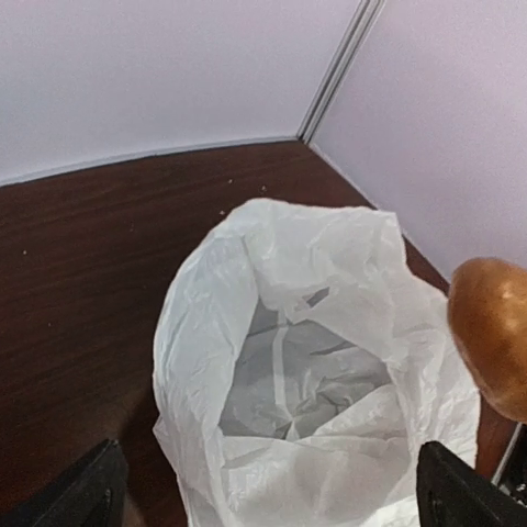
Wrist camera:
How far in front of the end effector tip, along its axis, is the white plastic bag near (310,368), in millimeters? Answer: Looks like 262 millimeters.
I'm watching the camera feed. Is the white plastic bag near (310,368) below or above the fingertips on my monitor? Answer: In the image, the white plastic bag near (310,368) is above the fingertips.
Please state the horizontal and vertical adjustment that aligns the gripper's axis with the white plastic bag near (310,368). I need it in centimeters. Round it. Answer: You'd move 4 centimeters right and 18 centimeters down.
